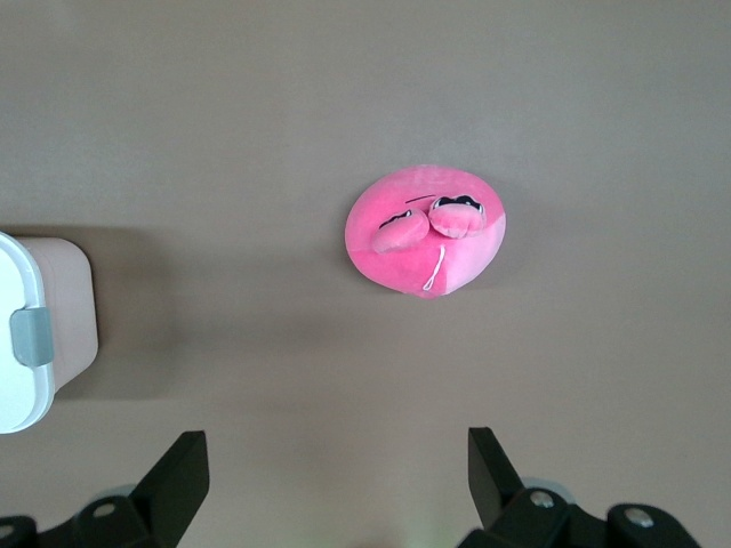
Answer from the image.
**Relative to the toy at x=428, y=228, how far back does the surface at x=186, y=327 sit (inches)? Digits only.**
8.0

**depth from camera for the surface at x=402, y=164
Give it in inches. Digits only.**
23.4

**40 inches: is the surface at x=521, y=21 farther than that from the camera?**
nope

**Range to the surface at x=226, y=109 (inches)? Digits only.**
23.0

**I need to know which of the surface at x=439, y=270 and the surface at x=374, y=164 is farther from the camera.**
surface at x=374, y=164

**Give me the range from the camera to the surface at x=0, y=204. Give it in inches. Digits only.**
24.1

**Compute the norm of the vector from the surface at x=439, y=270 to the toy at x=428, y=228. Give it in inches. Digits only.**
2.3

